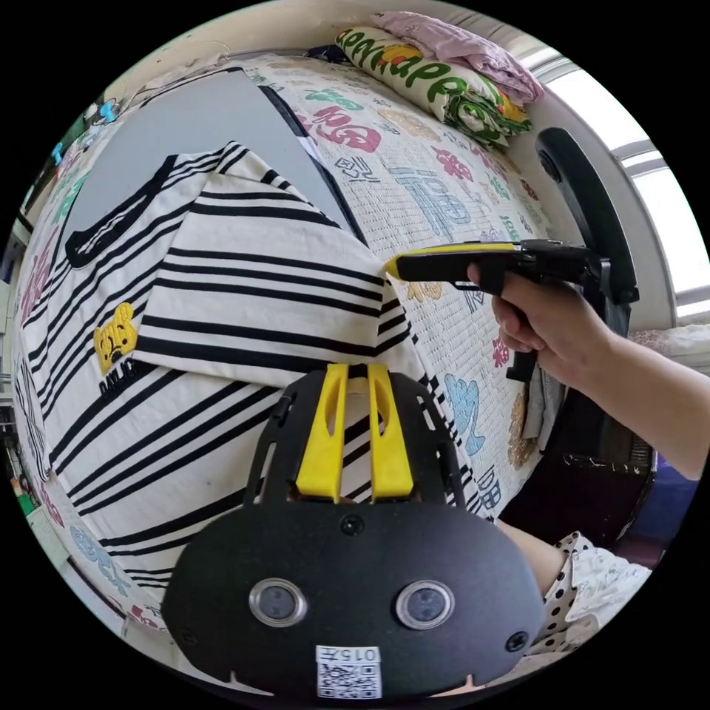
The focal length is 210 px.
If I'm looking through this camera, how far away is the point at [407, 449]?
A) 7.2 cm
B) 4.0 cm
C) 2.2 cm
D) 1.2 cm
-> A)
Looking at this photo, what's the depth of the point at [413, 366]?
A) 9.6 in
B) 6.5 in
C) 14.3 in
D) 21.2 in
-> B)
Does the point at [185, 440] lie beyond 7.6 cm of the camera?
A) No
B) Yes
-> B)
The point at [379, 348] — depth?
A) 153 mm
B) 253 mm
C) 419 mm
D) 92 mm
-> A)
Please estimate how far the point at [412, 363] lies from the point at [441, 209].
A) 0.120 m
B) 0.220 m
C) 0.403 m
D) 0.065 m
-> B)
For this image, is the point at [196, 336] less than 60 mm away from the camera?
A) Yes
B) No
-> B)
